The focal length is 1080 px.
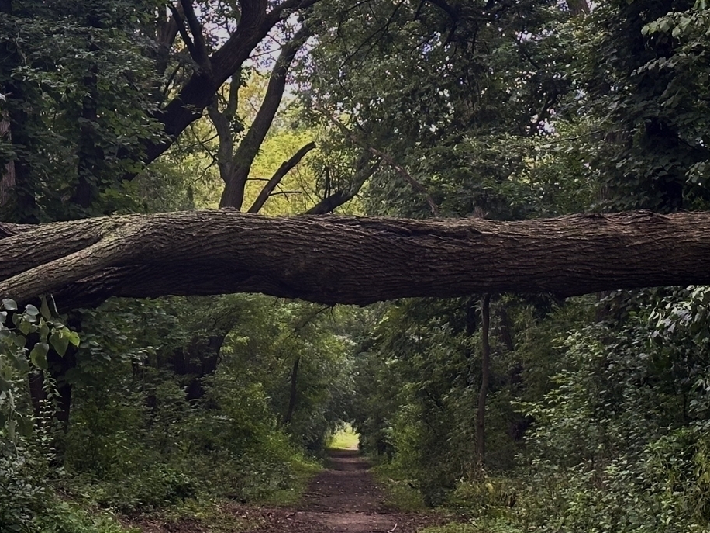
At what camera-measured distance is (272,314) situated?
99.6ft

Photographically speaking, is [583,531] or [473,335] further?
[473,335]

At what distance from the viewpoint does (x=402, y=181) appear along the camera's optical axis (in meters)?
20.2

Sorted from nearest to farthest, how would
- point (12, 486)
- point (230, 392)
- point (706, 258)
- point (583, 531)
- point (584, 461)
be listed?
point (706, 258), point (12, 486), point (583, 531), point (584, 461), point (230, 392)

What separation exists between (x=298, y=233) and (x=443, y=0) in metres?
12.0

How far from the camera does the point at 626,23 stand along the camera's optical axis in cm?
1338

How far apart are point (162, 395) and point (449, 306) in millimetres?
6078

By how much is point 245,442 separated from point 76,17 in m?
13.0

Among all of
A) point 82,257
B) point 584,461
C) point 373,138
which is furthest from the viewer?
point 373,138

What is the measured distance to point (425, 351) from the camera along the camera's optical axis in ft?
81.5

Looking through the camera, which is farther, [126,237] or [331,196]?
[331,196]

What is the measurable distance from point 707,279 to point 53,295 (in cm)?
538

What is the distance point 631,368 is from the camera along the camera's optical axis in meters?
13.7

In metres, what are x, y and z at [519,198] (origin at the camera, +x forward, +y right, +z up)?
(17.93, 2.72, 1.13)

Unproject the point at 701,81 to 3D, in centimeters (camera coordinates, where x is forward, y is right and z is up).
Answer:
(1224, 389, 207)

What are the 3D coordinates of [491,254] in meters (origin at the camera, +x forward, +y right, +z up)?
(8.18, 1.03, 0.09)

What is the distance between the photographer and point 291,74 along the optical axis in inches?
879

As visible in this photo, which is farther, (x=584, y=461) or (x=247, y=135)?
(x=247, y=135)

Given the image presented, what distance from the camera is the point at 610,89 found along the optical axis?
14.2 meters

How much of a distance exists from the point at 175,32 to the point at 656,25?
46.1 feet

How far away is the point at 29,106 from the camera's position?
14.1m

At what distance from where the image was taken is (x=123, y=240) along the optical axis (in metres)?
6.70

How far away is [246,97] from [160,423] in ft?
45.4
